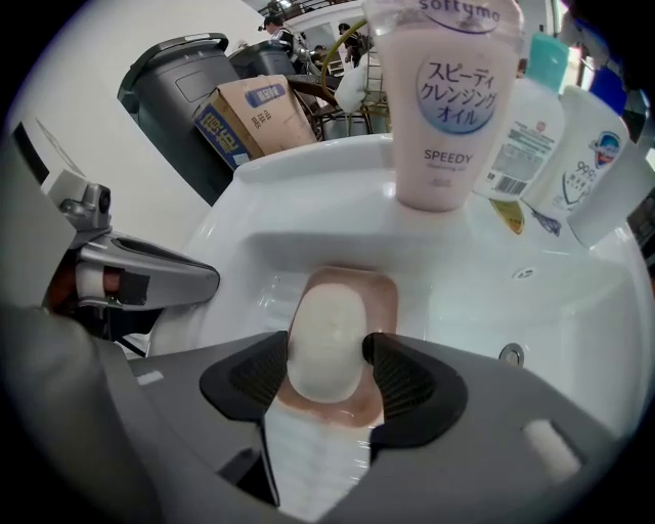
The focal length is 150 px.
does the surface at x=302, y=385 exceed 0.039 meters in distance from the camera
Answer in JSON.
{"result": true}
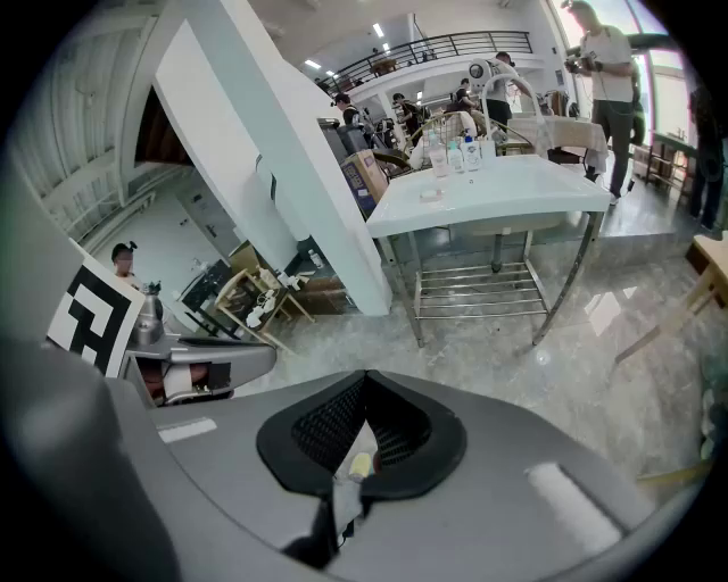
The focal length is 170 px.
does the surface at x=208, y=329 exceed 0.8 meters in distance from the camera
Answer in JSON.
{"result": true}
